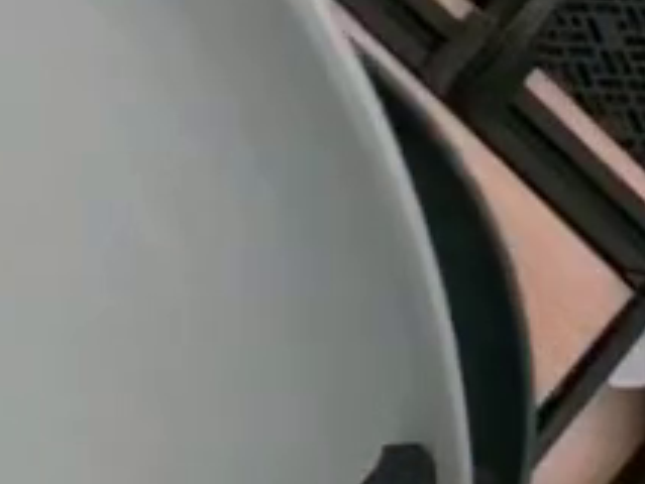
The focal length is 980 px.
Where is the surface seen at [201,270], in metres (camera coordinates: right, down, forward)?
(-0.015, 0.004, 0.124)

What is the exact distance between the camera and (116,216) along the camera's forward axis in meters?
0.127

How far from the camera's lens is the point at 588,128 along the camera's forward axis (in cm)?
31.6

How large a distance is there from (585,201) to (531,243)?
46mm

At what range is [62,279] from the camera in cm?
13.4

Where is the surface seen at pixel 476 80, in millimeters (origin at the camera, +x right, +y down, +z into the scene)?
(43, -44, 274)

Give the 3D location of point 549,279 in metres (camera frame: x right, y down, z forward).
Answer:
(0.060, 0.010, 0.260)

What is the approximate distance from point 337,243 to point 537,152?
0.189 meters

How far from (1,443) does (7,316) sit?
0.069 feet

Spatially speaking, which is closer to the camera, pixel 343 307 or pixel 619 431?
pixel 343 307

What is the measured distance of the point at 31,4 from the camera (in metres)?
0.122

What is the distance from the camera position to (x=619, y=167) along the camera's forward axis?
1.045ft

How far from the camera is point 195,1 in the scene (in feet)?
0.369

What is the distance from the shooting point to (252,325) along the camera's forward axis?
0.402 feet

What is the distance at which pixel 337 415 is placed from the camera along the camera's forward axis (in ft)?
0.390

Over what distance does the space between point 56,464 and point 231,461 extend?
31mm

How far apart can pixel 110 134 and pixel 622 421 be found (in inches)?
8.93

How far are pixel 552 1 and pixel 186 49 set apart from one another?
17.5cm

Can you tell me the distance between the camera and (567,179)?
29.3 centimetres

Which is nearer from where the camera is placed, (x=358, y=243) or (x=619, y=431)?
(x=358, y=243)
